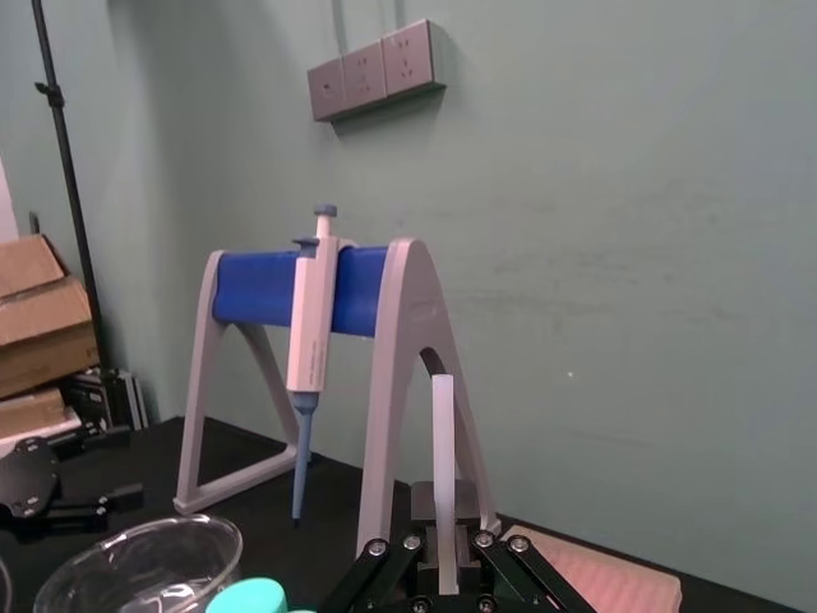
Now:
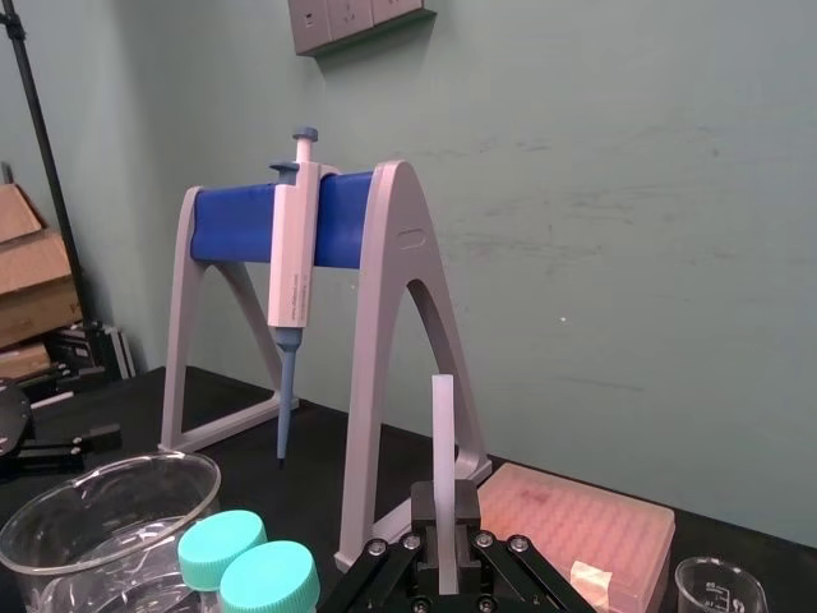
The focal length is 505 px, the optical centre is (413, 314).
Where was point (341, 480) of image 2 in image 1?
[353, 538]
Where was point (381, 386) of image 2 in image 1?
[394, 450]
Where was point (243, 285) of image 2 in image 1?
[260, 342]
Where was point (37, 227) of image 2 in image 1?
[60, 275]
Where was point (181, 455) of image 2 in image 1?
[206, 519]
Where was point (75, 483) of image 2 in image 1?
[104, 546]
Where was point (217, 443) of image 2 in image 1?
[232, 497]
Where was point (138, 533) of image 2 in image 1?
[161, 593]
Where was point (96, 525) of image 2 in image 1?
[122, 584]
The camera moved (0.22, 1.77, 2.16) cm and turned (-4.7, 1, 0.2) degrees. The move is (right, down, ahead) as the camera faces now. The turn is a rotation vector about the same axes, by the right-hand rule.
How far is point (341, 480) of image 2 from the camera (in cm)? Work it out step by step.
In image 1: (353, 538)
Lens distortion: small
Corrected for the turn = (353, 538) rotated by (4.7, -1, -0.2) degrees = (347, 491)
Disparity in y = 491 - 480 = 11 px
Pixels from centre = 491 - 314 = 177 px
Depth = (focal length * move down - pixels from centre * move ahead) / disparity = (505 * 1.77 - 177 * 2.16) / 11 = (893.85 - 382.32) / 11 = 511.53 / 11 = 46.5 cm
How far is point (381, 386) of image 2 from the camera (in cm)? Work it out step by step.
In image 1: (394, 450)
Lens distortion: small
Corrected for the turn = (394, 450) rotated by (4.7, -1, -0.2) degrees = (386, 407)
Disparity in y = 407 - 386 = 21 px
Pixels from centre = 407 - 314 = 93 px
Depth = (focal length * move down - pixels from centre * move ahead) / disparity = (505 * 1.77 - 93 * 2.16) / 21 = (893.85 - 200.88) / 21 = 692.97 / 21 = 33.0 cm
